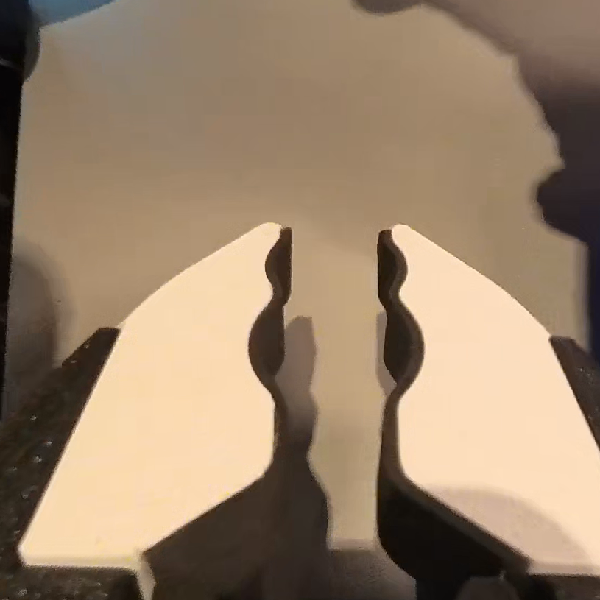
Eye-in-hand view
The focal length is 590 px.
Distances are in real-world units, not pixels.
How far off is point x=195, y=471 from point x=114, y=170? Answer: Just about 0.207 meters.
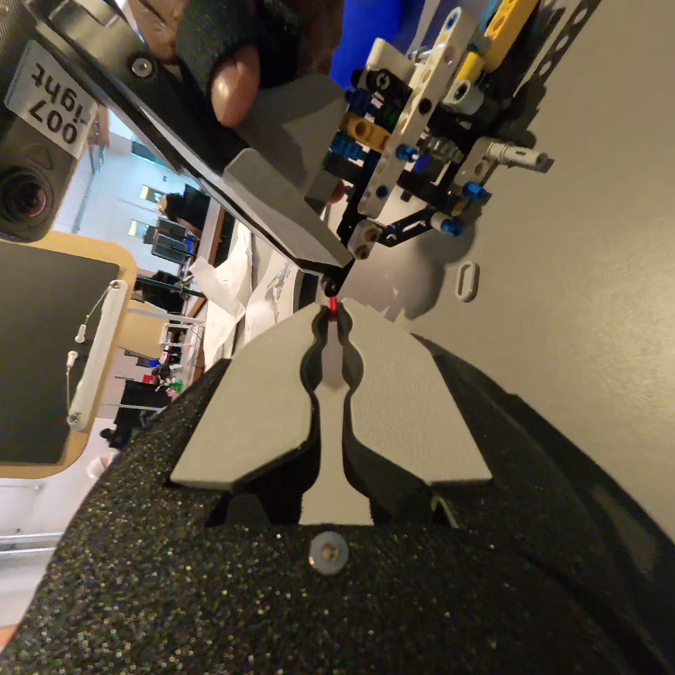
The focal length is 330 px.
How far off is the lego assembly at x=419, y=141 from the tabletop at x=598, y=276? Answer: Just about 0.083 meters.
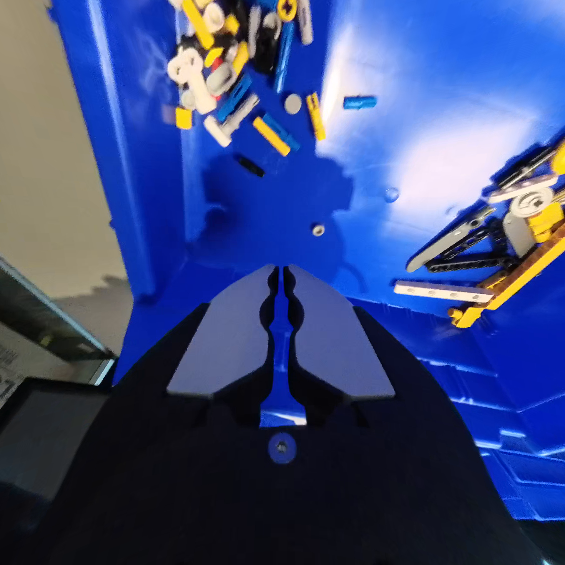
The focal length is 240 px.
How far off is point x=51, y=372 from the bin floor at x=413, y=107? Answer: Just about 2.622 meters.
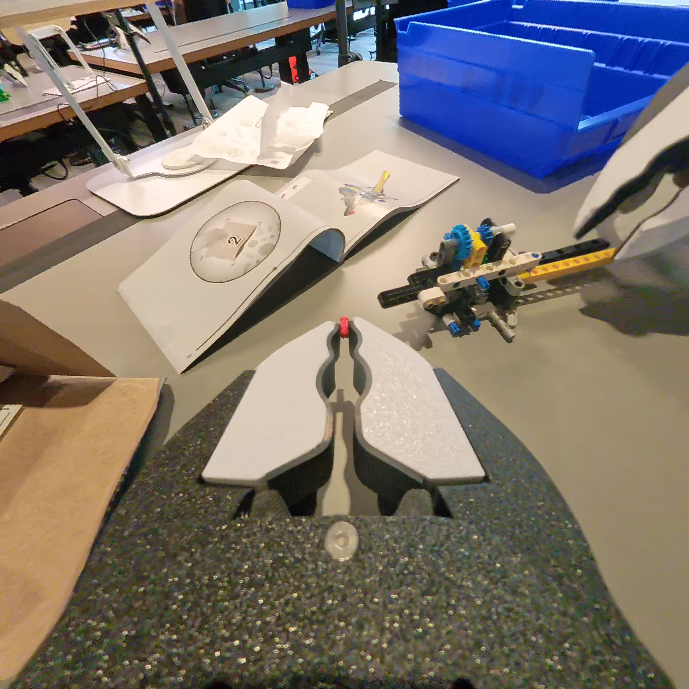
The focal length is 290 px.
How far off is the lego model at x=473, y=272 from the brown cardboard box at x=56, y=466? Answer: Just about 0.275 meters.
